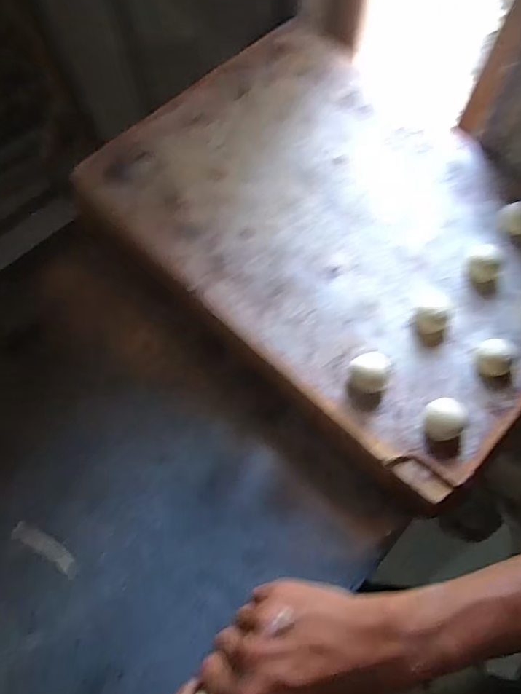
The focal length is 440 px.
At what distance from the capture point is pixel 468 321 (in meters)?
0.50

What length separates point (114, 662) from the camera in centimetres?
45.8

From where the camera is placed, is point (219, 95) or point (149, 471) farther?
point (219, 95)

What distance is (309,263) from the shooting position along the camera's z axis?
551 mm

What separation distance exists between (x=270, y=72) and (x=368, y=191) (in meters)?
0.25

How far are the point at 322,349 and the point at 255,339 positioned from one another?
79 millimetres

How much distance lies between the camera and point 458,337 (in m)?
0.49

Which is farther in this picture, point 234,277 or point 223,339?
point 223,339

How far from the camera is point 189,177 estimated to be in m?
0.61

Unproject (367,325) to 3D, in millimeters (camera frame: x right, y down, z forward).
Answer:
(130, -26, 510)

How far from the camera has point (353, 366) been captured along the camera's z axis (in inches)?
18.95

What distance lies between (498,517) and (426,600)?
1.25 m

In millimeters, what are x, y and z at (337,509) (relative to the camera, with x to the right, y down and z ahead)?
(97, 202, 522)

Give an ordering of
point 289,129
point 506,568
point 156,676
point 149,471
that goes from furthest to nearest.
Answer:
point 289,129 → point 149,471 → point 156,676 → point 506,568

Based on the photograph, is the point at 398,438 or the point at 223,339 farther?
the point at 223,339

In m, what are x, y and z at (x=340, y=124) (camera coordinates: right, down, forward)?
(0.118, -0.316, 0.631)

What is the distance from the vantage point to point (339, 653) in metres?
0.26

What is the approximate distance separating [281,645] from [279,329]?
0.32 meters

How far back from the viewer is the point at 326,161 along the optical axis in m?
0.61

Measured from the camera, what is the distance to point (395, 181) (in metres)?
0.59

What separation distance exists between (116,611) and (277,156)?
0.59 metres

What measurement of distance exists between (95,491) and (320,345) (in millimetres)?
319

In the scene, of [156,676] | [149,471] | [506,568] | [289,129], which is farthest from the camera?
[289,129]
